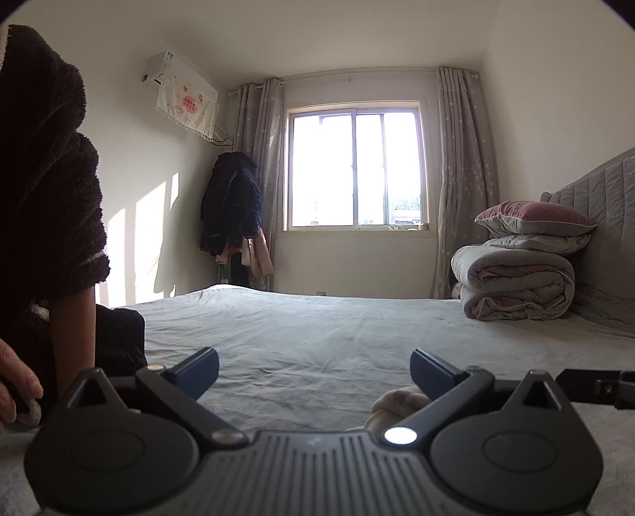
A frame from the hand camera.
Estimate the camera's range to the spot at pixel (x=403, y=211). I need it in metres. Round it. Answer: The spot at pixel (x=403, y=211) sits about 2.68 metres away.
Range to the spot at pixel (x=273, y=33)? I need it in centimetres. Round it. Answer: About 189 centimetres from the camera.
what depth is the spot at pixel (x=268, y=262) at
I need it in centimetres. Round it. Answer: Its depth is about 272 centimetres.
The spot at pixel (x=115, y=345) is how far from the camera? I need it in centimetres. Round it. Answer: About 41 centimetres from the camera.
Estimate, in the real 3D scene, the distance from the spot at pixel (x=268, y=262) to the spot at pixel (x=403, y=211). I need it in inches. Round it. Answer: Looks like 53 inches.
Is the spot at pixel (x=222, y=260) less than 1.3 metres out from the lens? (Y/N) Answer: N
